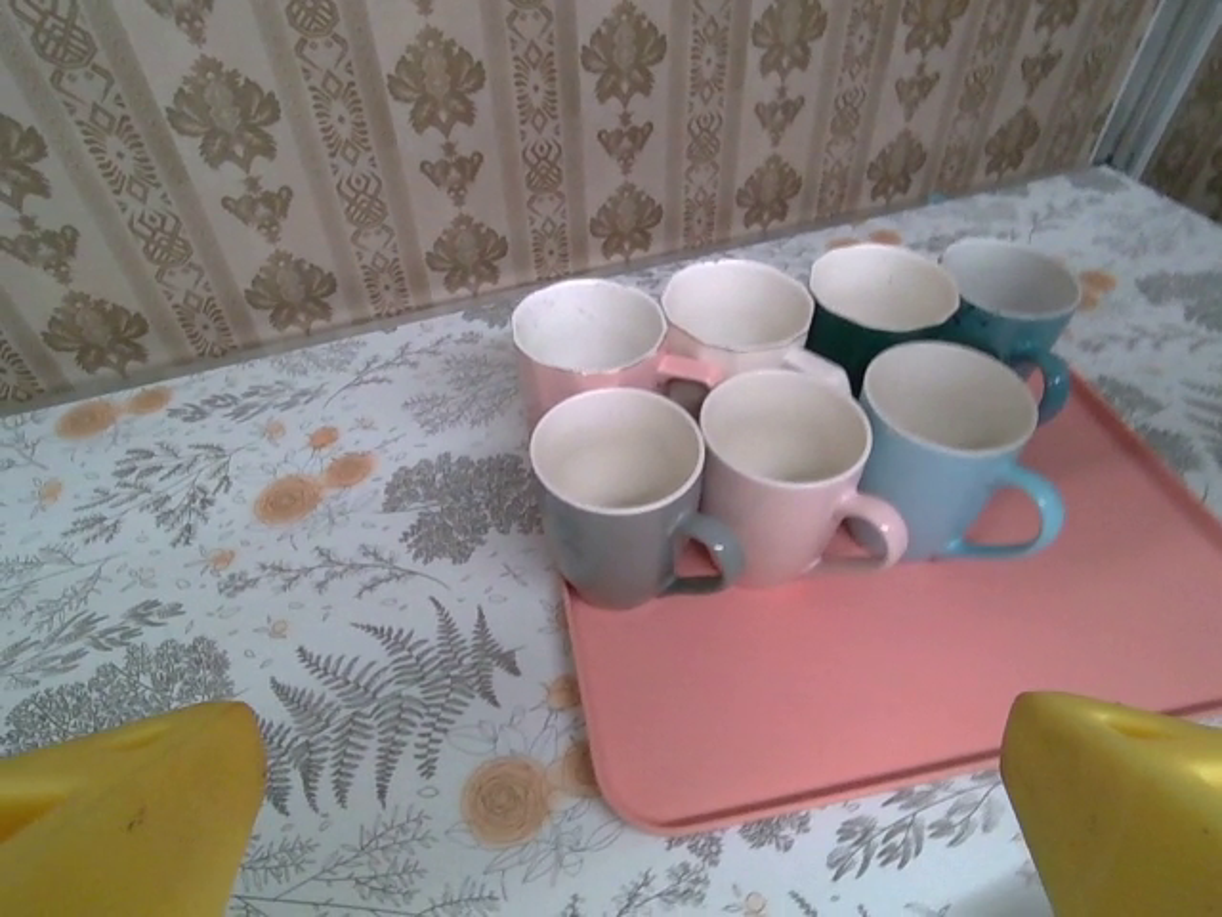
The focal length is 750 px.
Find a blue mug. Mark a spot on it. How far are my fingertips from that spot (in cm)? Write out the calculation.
Where the fingertips would meet: at (631, 732), depth ≈ 9.4 cm
Blue mug: at (948, 409), depth ≈ 39.2 cm
Ahead = object depth - fingertip depth = 39.2 - 9.4 = 29.8 cm
Right of the fingertips ≈ 17.3 cm
Down from the fingertips ≈ -6.1 cm
Total distance = √(ahead² + right² + down²) = √(29.8² + 17.3² + (-6.1)²) = 35.0 cm
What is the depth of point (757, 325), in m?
0.426
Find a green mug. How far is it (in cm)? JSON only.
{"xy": [884, 297], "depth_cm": 43.7}
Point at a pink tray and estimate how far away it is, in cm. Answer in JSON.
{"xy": [739, 705], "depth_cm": 36.5}
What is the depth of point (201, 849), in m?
0.082
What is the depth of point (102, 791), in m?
0.069
